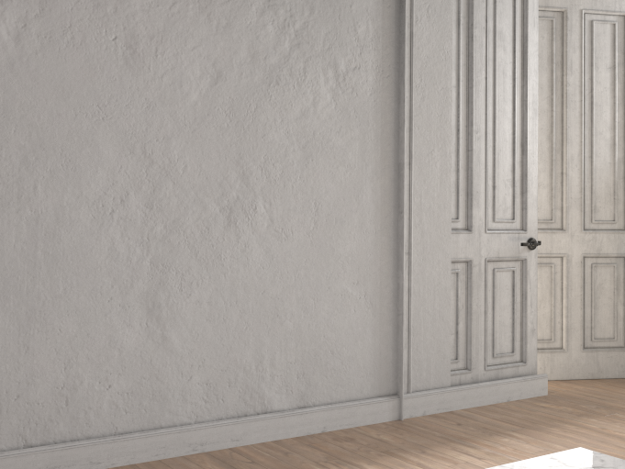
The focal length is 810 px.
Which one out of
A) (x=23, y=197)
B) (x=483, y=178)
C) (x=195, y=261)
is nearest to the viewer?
(x=23, y=197)

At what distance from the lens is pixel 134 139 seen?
12.5 feet

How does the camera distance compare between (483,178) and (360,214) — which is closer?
(360,214)

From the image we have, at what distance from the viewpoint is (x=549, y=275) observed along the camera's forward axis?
5.81m

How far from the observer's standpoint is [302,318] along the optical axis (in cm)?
432

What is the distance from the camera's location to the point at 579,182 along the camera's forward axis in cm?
582

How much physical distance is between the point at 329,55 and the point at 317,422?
197 cm

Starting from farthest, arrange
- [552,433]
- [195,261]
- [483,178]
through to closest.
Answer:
[483,178] > [552,433] > [195,261]

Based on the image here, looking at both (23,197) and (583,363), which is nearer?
(23,197)

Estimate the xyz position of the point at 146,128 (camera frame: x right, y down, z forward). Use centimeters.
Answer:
(-78, -50, 383)

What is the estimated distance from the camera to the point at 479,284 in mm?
5045

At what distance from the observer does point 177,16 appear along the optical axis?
3.90 metres

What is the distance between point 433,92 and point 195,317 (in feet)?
6.44

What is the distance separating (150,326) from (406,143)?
1807 mm

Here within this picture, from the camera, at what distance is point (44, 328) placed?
360 centimetres

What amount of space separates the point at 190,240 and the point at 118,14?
1109 mm

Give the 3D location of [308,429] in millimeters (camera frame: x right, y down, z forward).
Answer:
(-18, 1025, 4325)

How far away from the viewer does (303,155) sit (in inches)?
169

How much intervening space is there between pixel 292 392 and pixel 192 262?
0.90m

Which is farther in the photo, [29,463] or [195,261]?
[195,261]

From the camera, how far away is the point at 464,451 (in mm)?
4033

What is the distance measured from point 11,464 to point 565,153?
13.6 feet

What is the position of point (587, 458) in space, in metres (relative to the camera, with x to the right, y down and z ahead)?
(0.86, 0.70, 2.55)
